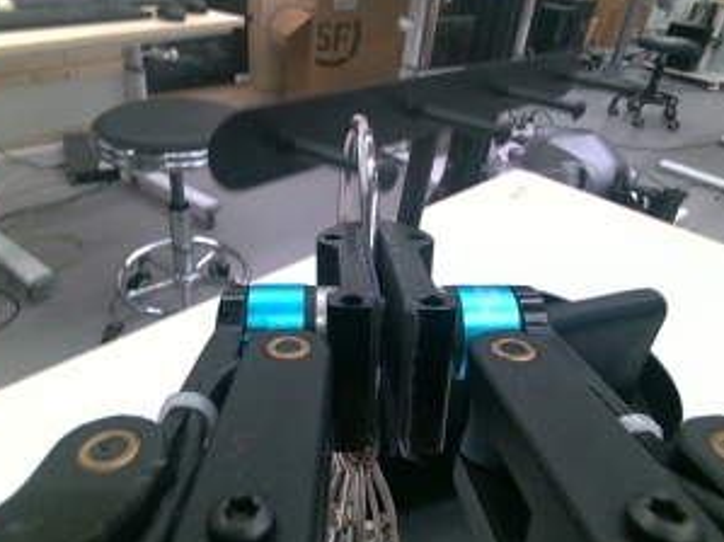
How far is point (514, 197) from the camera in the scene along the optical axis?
601mm

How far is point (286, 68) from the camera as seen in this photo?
255.5 cm

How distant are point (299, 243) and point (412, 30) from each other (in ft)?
3.221

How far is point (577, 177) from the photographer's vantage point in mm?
1835

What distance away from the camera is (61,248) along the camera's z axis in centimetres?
151.8

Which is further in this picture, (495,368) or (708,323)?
(708,323)

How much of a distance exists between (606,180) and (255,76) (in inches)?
65.83

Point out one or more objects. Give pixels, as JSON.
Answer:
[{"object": "key ring", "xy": [362, 170]}]

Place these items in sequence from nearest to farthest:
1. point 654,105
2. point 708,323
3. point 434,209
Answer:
point 708,323, point 434,209, point 654,105

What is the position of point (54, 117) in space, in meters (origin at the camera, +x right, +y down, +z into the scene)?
(-0.920, -0.460, 1.497)

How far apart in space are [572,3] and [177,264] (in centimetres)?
346.6

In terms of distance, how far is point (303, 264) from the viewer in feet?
1.545

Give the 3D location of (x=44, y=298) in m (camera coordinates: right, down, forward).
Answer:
(-0.832, 0.073, 1.317)

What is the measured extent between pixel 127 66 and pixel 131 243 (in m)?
0.554

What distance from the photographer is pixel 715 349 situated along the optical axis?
402 mm

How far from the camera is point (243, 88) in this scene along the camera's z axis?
2587mm

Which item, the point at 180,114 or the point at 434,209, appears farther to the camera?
the point at 180,114

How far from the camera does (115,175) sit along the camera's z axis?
1901mm
